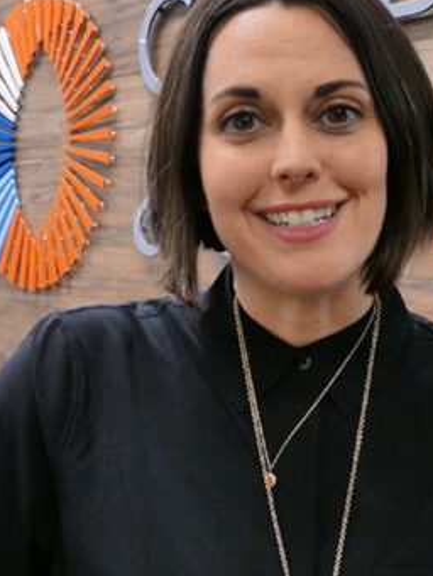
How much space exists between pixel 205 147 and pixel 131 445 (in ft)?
1.06

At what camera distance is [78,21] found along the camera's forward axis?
349 centimetres

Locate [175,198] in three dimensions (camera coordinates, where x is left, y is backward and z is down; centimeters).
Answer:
(5, -138, -10)

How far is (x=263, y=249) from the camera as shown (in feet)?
4.18

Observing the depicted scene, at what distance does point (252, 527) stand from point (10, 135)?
2.76m

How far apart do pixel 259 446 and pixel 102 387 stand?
0.19 metres

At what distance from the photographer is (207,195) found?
131 centimetres

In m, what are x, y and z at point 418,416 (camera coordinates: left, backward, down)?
(-0.21, -1.29, 0.14)

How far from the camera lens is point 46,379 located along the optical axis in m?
1.31

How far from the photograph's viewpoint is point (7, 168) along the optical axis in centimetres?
384

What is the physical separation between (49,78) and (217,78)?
248 cm

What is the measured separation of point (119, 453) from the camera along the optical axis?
4.21 feet

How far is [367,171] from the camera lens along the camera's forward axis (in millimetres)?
1264

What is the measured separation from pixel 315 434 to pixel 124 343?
24 cm

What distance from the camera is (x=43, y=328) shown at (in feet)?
4.46

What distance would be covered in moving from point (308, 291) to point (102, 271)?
2.16m

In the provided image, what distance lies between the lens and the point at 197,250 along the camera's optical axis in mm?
1424

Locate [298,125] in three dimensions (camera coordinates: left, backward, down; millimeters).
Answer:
(-83, -1237, -163)
